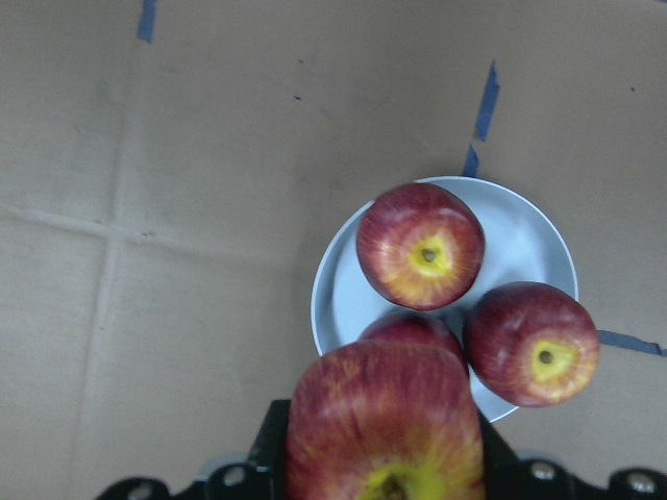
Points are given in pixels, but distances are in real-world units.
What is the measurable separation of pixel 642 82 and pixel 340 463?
1.104 feet

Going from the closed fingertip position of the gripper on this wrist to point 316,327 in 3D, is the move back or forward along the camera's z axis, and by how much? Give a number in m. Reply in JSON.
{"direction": "forward", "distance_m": 0.175}

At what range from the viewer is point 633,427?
37.7 cm

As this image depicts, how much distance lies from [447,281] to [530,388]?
8.2 cm

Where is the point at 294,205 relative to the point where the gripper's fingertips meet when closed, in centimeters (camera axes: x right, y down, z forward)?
(-4.1, -9.0, 18.0)

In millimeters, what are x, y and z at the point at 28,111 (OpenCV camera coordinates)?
(-209, -95, 328)

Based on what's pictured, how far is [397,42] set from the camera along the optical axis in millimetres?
322

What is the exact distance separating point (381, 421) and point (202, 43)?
0.28 metres

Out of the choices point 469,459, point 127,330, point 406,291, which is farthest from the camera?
point 127,330

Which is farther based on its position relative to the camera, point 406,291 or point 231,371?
point 231,371

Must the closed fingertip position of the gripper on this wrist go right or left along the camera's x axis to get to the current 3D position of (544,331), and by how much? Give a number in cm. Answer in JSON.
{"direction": "right", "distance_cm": 11.0}

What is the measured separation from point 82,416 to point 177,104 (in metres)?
0.24

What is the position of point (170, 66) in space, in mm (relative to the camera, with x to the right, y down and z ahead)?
(-110, -124, 324)

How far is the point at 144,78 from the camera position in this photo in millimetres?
325

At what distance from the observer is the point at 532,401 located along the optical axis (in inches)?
11.37

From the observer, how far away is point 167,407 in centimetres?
36.7

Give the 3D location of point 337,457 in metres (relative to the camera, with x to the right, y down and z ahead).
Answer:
(0.001, 0.054, 0.125)

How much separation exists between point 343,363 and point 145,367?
27.0 centimetres

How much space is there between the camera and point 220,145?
333 mm

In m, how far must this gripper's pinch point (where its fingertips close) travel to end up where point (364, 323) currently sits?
0.19

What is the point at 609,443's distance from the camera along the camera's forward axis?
0.38m

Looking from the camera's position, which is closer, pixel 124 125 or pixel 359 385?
pixel 359 385

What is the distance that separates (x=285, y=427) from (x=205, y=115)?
0.820 ft

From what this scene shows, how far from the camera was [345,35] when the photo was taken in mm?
321

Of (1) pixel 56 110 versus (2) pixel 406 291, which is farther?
(1) pixel 56 110

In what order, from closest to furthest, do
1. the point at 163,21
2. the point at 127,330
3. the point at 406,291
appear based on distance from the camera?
the point at 406,291 → the point at 163,21 → the point at 127,330

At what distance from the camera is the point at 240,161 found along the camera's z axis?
0.34 m
